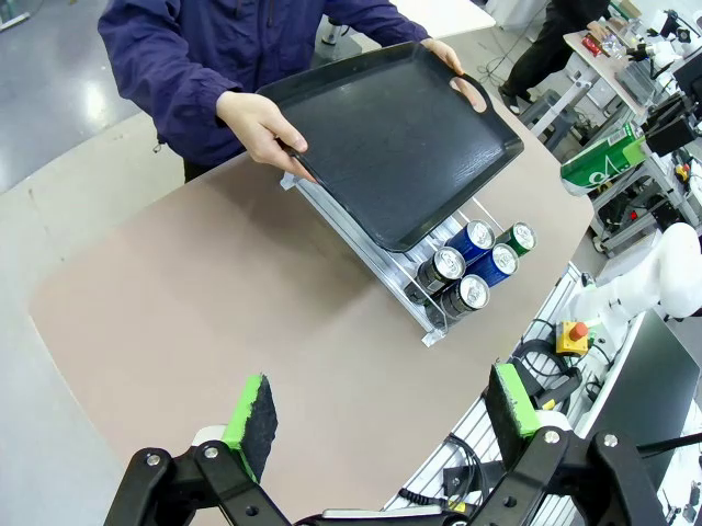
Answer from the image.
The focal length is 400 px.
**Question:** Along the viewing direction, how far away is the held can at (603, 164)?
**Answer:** 411 mm

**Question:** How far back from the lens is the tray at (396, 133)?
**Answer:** 572 mm

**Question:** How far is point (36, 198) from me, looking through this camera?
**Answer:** 1343 mm

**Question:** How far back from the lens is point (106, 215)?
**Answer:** 1434 mm

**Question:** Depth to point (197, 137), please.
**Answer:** 526 mm

